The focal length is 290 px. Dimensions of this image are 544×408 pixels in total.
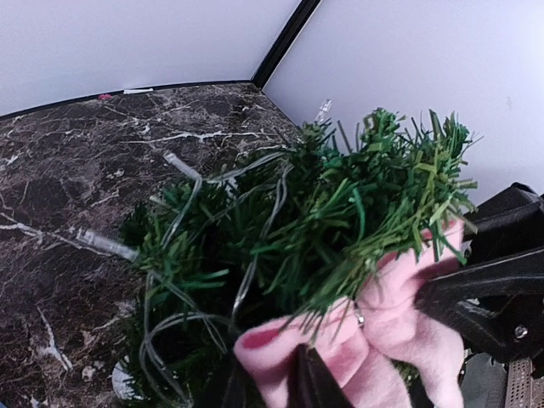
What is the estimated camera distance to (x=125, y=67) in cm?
45.5

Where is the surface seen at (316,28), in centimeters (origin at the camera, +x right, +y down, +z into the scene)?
(13.1, -44.6, 63.7)

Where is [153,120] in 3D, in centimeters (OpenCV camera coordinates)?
(-18.9, -14.4, 45.7)

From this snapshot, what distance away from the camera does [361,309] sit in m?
0.093

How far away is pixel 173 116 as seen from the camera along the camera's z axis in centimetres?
49.0

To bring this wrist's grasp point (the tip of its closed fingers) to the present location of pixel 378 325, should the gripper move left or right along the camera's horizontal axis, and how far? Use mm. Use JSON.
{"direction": "right", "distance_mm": 38}

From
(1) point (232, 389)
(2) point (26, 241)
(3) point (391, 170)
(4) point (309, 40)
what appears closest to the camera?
(1) point (232, 389)

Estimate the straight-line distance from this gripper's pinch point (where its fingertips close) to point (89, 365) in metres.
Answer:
0.234

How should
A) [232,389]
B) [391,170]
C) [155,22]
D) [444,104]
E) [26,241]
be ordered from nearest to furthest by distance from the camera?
[232,389] < [391,170] < [26,241] < [155,22] < [444,104]

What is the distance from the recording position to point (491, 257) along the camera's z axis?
0.418 feet

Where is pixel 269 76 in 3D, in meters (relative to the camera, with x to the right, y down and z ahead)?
(0.015, -0.362, 0.766)

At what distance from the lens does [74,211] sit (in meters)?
0.300

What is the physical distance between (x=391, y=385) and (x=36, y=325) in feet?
0.987

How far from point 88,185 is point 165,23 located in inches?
12.76

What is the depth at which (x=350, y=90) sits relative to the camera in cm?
64.6

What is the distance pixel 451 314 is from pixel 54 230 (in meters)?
0.361

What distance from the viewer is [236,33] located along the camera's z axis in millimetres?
582

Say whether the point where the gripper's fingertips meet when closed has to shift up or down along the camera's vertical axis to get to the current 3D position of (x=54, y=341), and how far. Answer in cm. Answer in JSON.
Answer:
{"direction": "down", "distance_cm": 7.8}

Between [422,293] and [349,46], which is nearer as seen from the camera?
[422,293]

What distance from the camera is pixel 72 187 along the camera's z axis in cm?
31.5

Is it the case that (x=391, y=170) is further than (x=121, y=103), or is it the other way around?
(x=121, y=103)

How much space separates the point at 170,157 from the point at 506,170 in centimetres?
65.5

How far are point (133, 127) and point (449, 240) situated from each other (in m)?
0.456

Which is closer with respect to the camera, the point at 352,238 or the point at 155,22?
the point at 352,238

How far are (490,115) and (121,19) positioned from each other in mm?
717

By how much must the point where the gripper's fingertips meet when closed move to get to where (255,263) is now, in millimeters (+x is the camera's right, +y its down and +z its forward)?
(-6, -34, 8)

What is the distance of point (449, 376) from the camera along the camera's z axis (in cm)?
8.3
